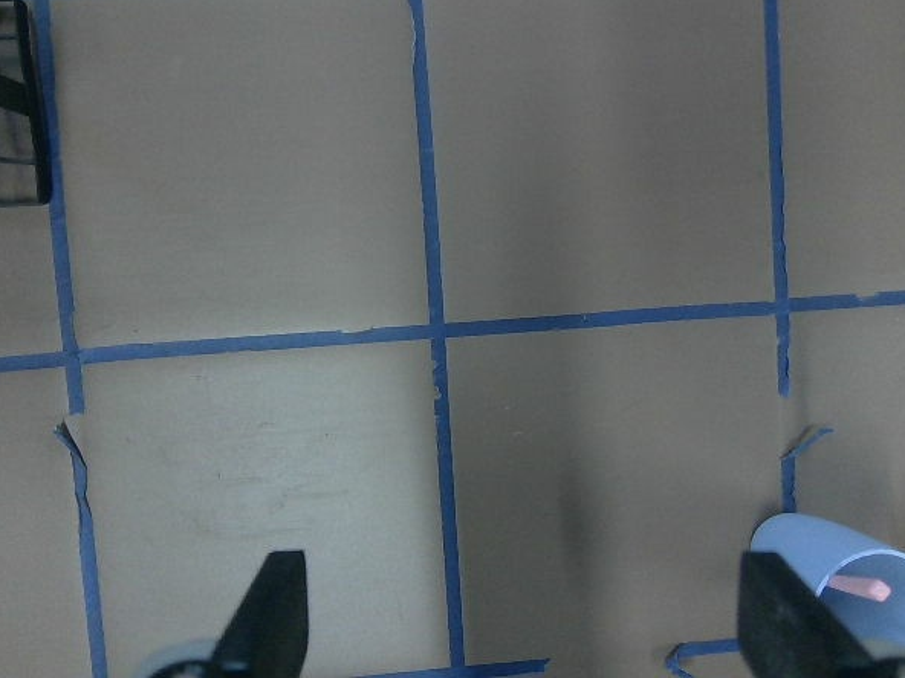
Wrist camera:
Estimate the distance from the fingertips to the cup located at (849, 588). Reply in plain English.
The cup located at (849, 588) lies roughly 370 mm from the fingertips.
